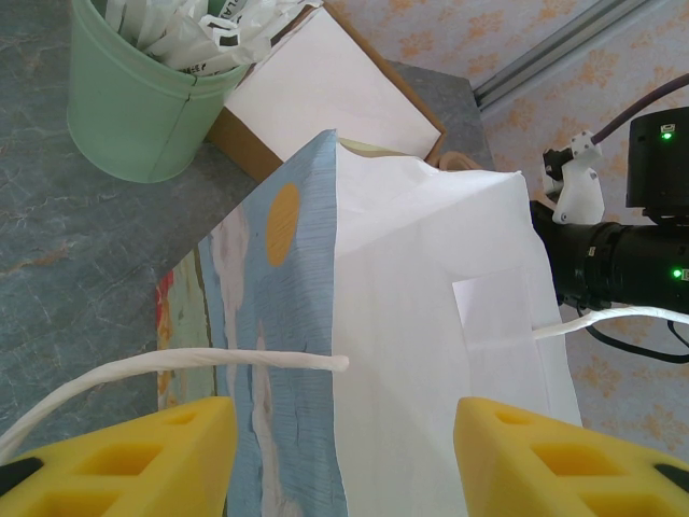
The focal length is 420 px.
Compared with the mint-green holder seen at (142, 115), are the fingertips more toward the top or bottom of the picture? The fingertips are nearer the bottom of the picture than the mint-green holder seen at (142, 115).
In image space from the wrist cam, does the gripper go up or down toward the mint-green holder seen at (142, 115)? Move the hand up.
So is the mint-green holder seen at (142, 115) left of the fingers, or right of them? Easy: left.
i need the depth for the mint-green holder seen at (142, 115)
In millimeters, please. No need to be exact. 276 millimetres or so.
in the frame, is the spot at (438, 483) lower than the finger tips Yes.
